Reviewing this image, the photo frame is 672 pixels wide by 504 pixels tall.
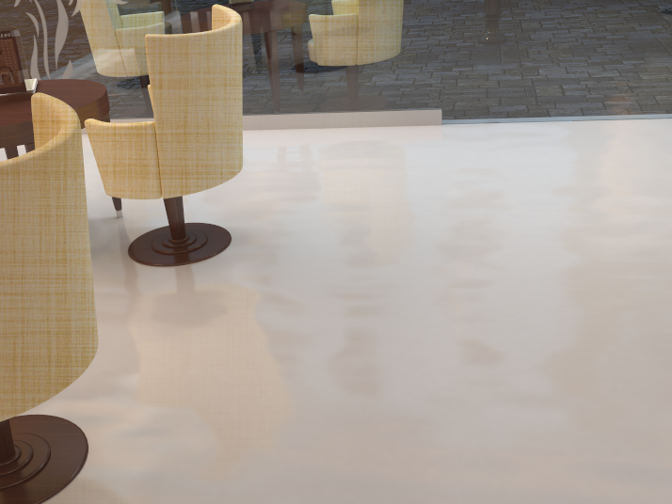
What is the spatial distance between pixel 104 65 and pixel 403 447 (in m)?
3.93

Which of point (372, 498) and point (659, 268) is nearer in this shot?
point (372, 498)

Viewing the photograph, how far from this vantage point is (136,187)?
11.0 ft

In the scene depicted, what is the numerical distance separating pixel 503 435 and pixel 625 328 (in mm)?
756

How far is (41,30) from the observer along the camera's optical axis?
5404 mm

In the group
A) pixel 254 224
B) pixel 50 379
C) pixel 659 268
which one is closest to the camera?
pixel 50 379

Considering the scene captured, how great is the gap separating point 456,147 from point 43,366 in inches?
128

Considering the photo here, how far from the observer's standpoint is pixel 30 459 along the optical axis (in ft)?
7.83

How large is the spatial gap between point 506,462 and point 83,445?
4.02ft

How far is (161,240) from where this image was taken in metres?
3.82

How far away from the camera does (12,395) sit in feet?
6.51

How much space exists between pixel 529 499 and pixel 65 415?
4.69 feet

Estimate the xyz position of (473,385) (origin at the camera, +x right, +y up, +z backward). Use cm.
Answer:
(43, -42, -265)

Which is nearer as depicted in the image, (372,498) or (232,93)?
(372,498)

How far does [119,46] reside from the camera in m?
5.37

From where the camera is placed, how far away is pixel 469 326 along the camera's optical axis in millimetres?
2981

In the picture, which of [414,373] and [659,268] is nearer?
[414,373]

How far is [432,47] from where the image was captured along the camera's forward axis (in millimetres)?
5066

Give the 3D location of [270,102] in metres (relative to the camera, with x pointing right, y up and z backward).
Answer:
(-0.42, 0.97, -5.37)

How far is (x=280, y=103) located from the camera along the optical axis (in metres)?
5.36

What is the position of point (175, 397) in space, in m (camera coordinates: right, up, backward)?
(-0.52, -0.47, -2.68)

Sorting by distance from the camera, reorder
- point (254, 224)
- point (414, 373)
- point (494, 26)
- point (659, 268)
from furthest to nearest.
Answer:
point (494, 26) → point (254, 224) → point (659, 268) → point (414, 373)

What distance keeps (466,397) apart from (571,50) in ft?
9.92
